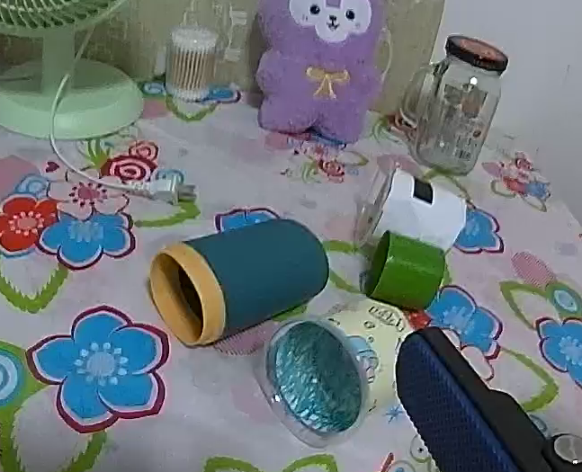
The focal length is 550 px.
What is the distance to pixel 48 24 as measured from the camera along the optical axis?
41.5cm

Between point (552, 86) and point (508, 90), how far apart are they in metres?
0.08

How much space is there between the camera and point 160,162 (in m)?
0.50

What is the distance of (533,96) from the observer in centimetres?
72.8

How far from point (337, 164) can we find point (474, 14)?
0.29m

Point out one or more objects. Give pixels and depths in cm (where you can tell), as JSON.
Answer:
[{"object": "cotton-swab jar", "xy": [192, 63], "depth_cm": 58.8}, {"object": "purple plush toy", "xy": [325, 40], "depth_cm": 54.7}, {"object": "white cup", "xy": [419, 207], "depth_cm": 42.4}, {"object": "pale yellow patterned cup", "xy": [325, 373], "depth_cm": 32.3}, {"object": "glass jar", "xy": [460, 112]}, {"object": "small green cup", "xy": [406, 267], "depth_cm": 39.0}]

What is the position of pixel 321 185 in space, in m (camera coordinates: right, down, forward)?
(0.030, -0.047, 0.529)

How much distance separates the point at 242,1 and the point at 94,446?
1.675 feet

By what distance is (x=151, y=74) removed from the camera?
637 millimetres

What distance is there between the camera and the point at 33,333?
316mm

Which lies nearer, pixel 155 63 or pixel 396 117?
pixel 155 63

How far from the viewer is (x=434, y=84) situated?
0.57 m

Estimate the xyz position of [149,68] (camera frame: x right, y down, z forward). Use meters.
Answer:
(-0.168, -0.203, 0.633)

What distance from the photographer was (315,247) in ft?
1.25

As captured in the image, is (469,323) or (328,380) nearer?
(328,380)

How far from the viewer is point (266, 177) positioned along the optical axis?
521 millimetres

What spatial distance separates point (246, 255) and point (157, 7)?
391 millimetres

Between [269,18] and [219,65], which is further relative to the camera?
[219,65]
